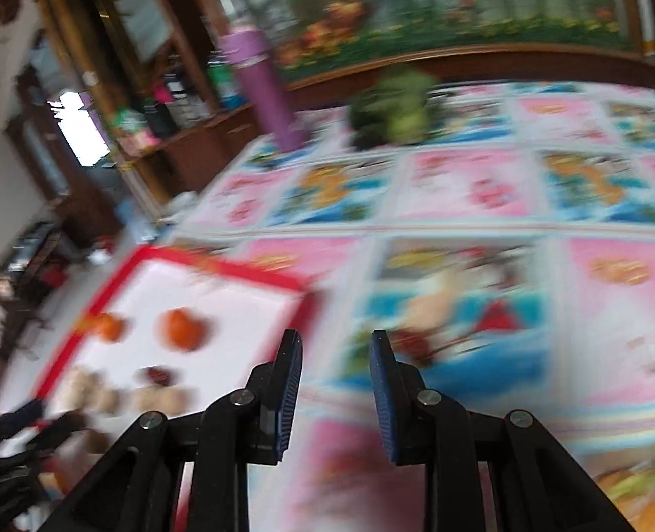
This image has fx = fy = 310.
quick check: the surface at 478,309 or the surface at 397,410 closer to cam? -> surface at 397,410
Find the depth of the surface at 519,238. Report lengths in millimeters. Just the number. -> 197
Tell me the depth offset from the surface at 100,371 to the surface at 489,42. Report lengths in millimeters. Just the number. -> 588
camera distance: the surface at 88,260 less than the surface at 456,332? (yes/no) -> no
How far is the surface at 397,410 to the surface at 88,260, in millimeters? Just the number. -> 4011
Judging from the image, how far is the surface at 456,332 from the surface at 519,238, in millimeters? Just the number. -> 92
